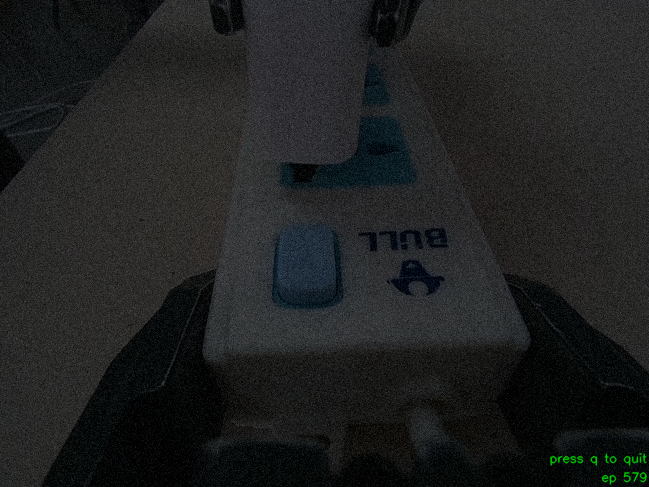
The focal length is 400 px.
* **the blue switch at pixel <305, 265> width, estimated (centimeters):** 1.2
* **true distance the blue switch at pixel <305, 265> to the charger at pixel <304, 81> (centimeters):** 3.4
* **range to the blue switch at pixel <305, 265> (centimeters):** 7.3
